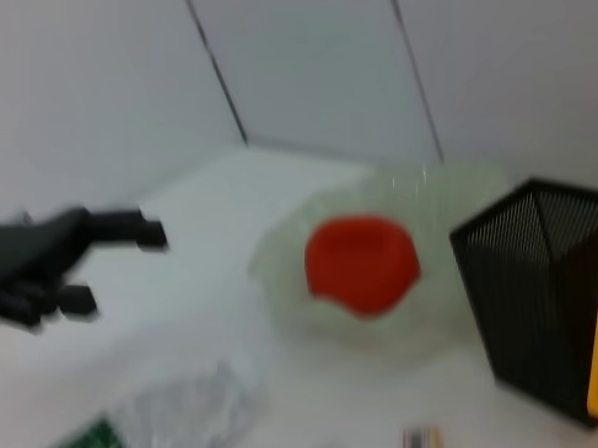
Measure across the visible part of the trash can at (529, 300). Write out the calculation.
Actual size ≈ 12.1 cm
Edges: (512, 385), (554, 183)
Size in the image = √((554 - 512)² + (385 - 183)²) = 206 px
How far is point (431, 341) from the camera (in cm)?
49.2
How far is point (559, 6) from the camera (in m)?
0.549
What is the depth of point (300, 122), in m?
0.935
